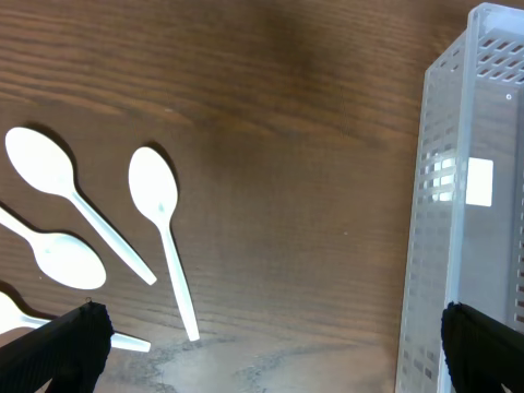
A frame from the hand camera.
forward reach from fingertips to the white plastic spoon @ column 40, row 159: 206 mm
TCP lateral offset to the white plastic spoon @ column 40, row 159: 193 mm to the left
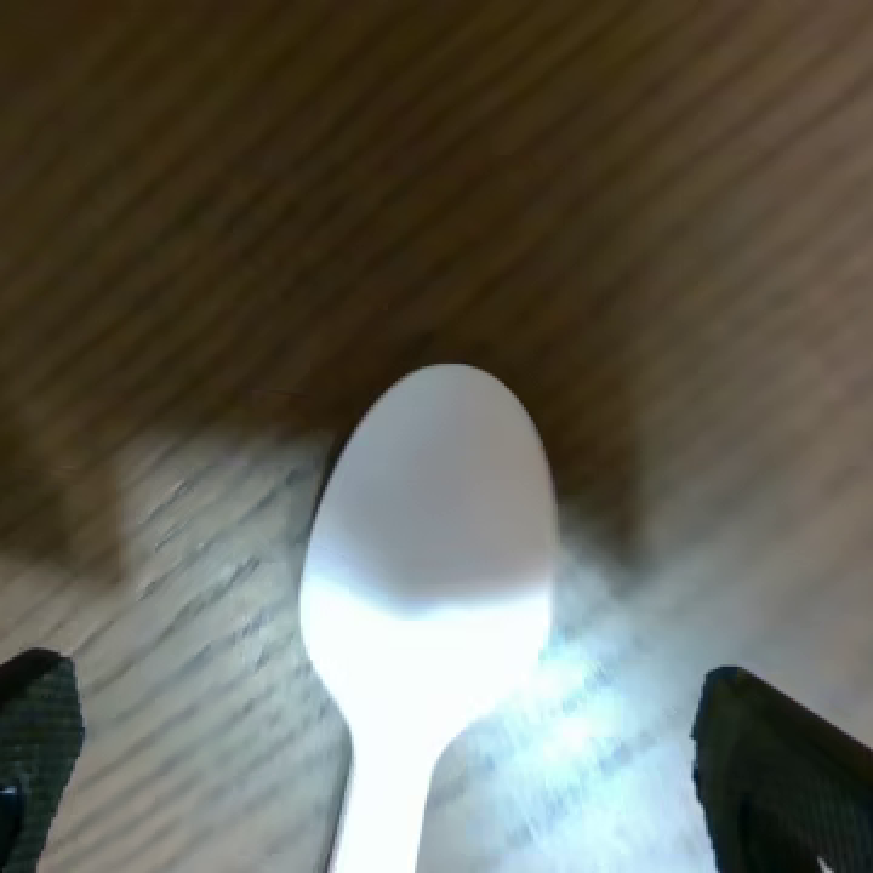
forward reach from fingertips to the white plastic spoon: 15 mm
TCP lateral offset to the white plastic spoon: 6 mm to the right
